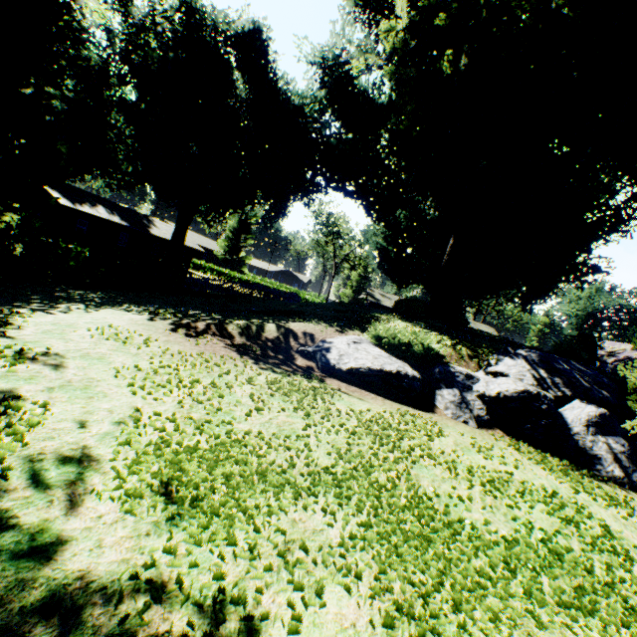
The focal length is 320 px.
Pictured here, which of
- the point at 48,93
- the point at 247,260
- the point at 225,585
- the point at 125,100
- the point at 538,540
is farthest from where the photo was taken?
the point at 247,260

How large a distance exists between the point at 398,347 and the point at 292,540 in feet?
30.9

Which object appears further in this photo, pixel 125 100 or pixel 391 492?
pixel 125 100

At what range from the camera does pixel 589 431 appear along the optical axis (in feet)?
32.6

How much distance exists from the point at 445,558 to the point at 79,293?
645 inches

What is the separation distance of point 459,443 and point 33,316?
36.7 ft

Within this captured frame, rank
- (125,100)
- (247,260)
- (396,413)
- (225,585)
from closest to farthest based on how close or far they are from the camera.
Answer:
(225,585) < (396,413) < (125,100) < (247,260)

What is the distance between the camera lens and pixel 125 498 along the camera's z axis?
123 inches

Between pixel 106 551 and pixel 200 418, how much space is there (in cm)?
262

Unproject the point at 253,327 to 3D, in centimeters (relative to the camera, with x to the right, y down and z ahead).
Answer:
(-248, 36, 1210)

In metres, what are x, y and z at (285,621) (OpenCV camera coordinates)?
(-0.26, 2.38, 2.50)

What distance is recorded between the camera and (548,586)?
3938 mm

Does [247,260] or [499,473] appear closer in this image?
[499,473]

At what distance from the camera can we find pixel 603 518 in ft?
21.4

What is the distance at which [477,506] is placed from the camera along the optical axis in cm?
532

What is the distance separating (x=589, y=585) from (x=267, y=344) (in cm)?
935

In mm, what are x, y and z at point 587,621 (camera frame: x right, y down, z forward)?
(3025, 3405, 3578)

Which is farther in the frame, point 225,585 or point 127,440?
point 127,440

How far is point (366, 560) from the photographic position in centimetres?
339

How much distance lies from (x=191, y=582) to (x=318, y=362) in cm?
836

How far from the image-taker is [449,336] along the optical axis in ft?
47.7

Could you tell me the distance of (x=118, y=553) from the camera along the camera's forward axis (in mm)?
2596

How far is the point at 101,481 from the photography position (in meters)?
3.27
